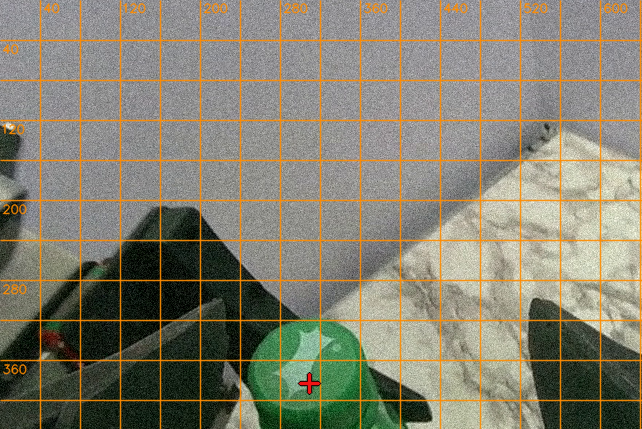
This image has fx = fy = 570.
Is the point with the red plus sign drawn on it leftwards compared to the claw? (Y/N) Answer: Y.
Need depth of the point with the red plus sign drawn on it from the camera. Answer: 13.8 cm from the camera.
